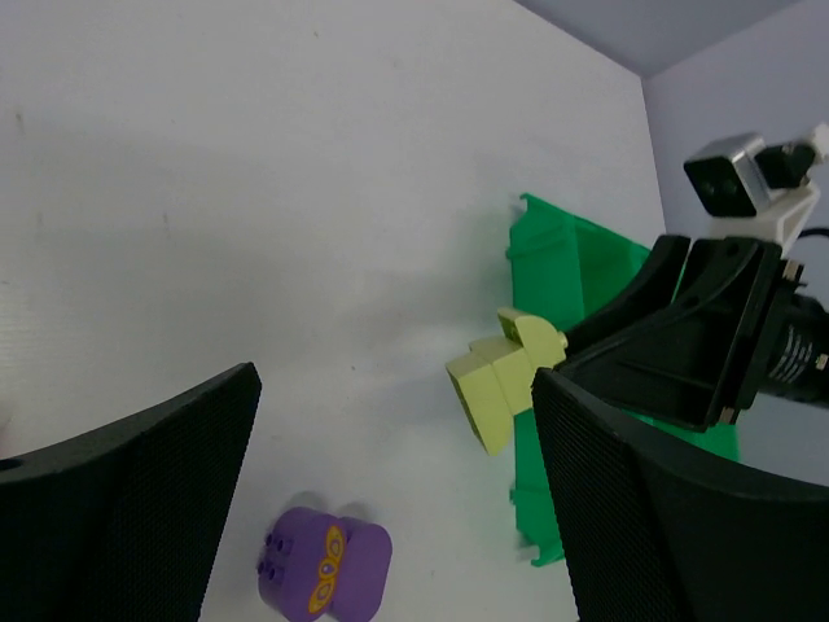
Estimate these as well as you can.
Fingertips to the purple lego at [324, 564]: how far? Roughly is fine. approx. 8 in
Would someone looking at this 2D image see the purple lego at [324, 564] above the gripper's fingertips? no
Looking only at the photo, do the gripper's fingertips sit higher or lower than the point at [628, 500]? higher
